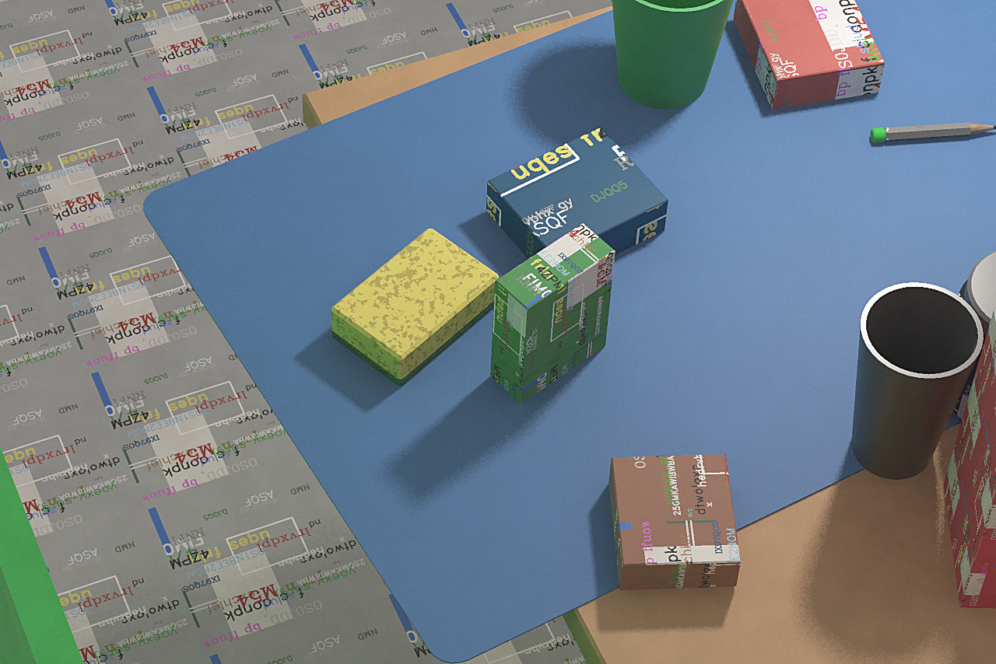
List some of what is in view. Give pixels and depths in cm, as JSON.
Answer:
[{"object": "sponge", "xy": [414, 306], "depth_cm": 158.7}, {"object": "box", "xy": [551, 312], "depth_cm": 153.2}]

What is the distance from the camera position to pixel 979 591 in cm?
148.5

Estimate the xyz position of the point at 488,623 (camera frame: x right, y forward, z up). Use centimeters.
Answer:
(-0.6, 148.1, -16.7)

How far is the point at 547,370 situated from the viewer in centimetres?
157.6

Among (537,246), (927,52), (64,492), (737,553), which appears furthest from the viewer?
(64,492)

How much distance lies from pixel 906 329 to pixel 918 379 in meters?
0.072

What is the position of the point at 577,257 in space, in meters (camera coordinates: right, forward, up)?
(0.047, 1.533, 0.044)

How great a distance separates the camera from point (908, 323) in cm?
152.2

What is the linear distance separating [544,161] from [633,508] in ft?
0.893

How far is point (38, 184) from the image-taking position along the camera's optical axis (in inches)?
102.13

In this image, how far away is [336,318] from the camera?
1587 mm

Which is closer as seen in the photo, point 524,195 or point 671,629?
point 671,629

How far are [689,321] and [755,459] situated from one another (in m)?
0.112

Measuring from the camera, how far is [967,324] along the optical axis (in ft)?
4.903

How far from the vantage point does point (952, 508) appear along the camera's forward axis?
152.7 centimetres

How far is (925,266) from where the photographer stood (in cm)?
165.9

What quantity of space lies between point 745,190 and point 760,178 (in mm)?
15

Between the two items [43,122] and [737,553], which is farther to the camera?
[43,122]
